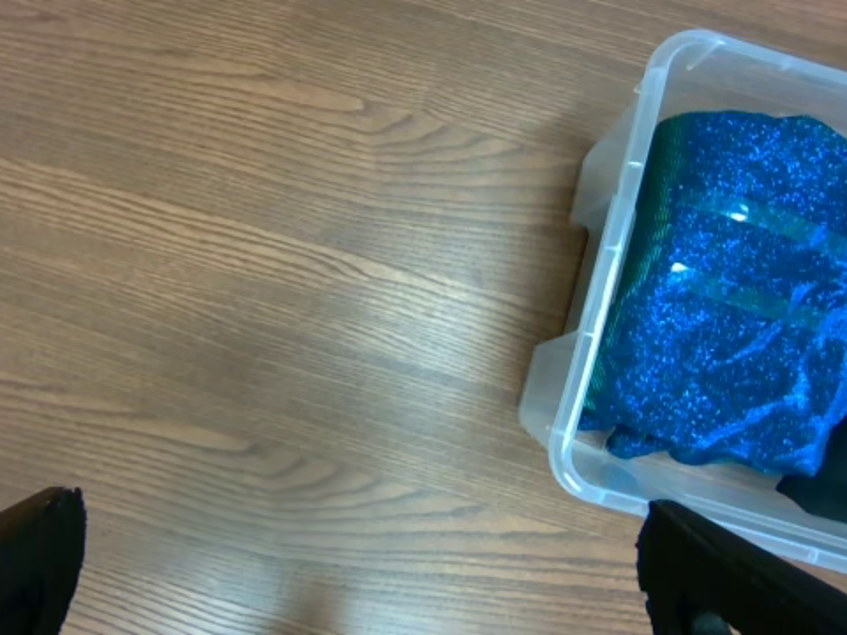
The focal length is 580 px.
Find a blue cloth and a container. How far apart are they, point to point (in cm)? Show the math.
Blue cloth: at (777, 210), depth ≈ 32.3 cm
Container: at (712, 71), depth ≈ 33.7 cm
Difference in the image plane ≈ 9.0 cm
Depth difference = 33.7 − 32.3 = 1.4 cm
Distance = √(difference in the image plane² + depth difference²) = √(9.0² + 1.4²) = 9.1 cm
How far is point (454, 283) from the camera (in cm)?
45.5
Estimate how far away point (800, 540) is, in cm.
34.3
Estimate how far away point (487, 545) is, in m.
0.446
